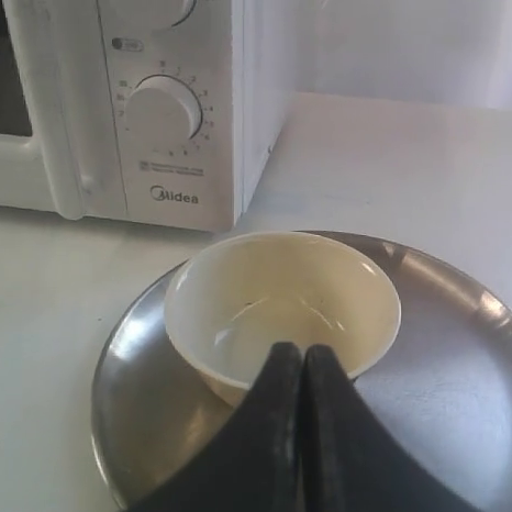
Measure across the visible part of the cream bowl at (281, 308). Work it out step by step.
Actual size ≈ 12.6 cm
Opposite edges: (169, 337), (393, 284)
Apparent size = sqrt((393 - 169)^2 + (337 - 284)^2) = 230 px
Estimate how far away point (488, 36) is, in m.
0.75
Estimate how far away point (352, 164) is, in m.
0.57
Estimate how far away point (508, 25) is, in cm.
73.5
